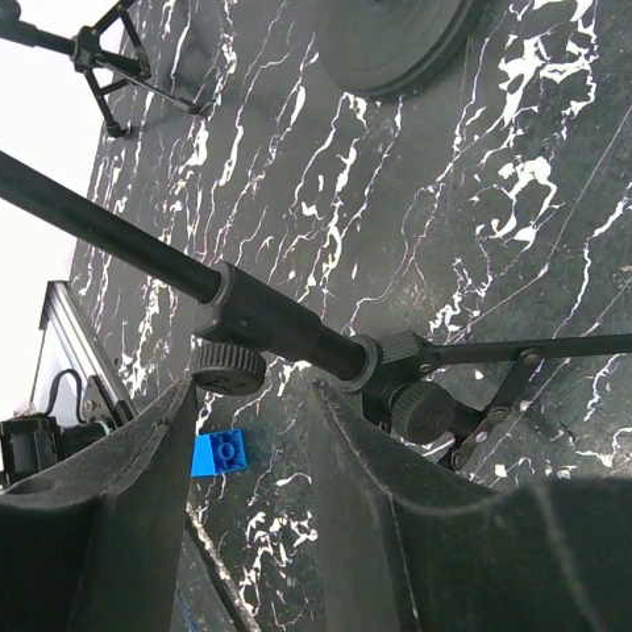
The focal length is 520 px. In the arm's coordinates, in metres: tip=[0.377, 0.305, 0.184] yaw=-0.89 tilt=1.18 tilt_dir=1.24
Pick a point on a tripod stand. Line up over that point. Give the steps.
Tripod stand: pixel (1, 23)
Spot straight below the gripper: (372, 380)
Error right in the picture ≈ -0.330 m
Error up in the picture ≈ 0.270 m
Picture right, in the arm's axes = (cos(yaw), sin(yaw)) = (cos(-0.89), sin(-0.89)) = (0.629, -0.777)
Picture up, in the arm's axes = (-sin(yaw), cos(yaw)) = (0.777, 0.629)
Move = error right * picture right + error up * picture up = -0.330 * (0.629, -0.777) + 0.270 * (0.777, 0.629) = (0.002, 0.426) m
New position = tip + move = (0.377, 0.305) + (0.002, 0.426) = (0.379, 0.731) m
Distance to move = sqrt(0.002^2 + 0.426^2) = 0.426 m
Lined up already (within 0.02 m)? 0.426 >= 0.02, so no
